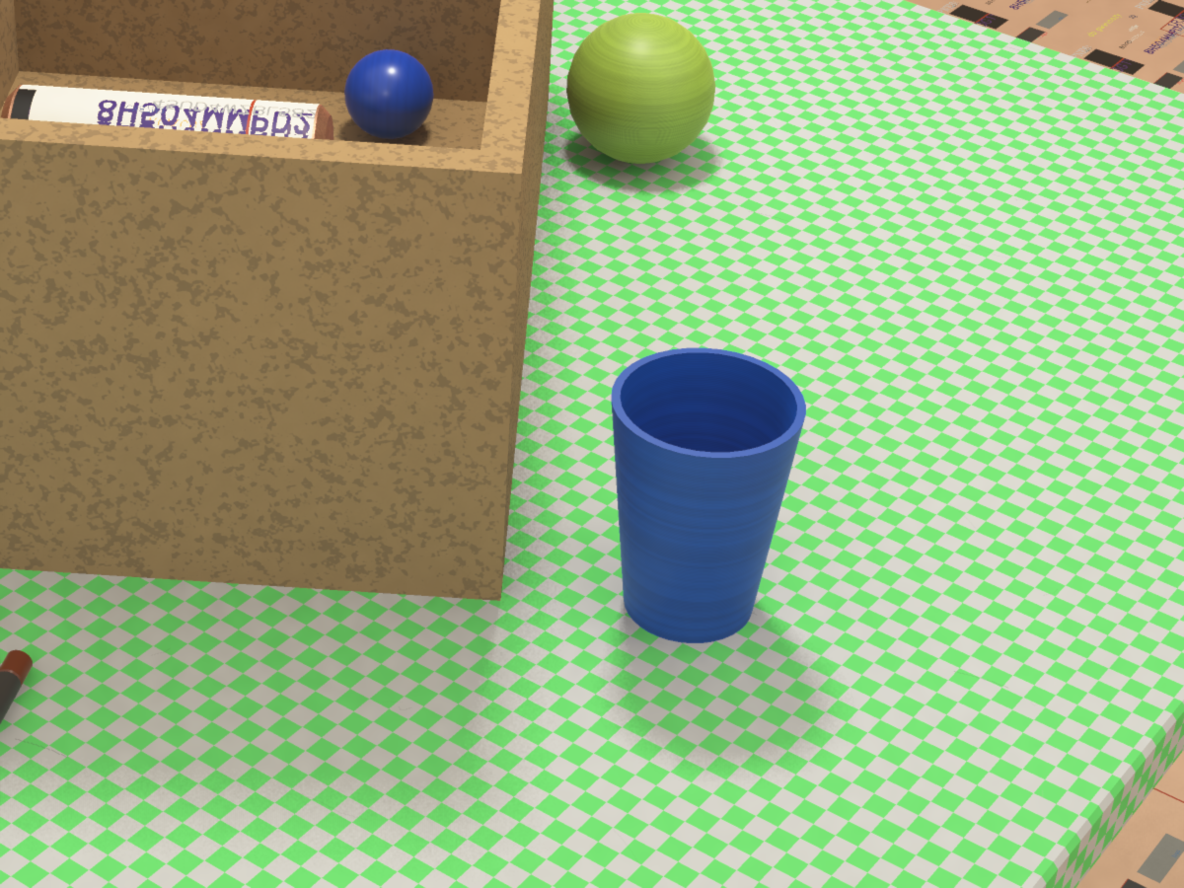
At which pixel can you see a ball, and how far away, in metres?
(389, 94), 1.131 metres

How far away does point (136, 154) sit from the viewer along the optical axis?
0.80 metres

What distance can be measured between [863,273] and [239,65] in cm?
31.2

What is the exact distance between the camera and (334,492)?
869 millimetres

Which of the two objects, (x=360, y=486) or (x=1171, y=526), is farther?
(x=1171, y=526)

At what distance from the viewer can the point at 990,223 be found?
3.716ft

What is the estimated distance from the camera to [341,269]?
81.9cm

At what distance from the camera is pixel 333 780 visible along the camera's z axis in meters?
0.81

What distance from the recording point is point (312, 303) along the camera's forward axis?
82.6 cm

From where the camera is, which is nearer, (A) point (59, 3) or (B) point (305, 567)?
(B) point (305, 567)

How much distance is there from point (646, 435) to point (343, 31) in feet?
1.35

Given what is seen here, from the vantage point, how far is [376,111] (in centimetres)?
113.3

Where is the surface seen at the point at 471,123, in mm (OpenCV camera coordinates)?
(-55, -147, 1174)

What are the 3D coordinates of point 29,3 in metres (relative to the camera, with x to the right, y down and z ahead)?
(-0.257, -0.201, 1.170)

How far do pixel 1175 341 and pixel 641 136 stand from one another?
24.7cm

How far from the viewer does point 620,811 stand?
2.659 feet

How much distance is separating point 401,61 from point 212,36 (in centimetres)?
10.0
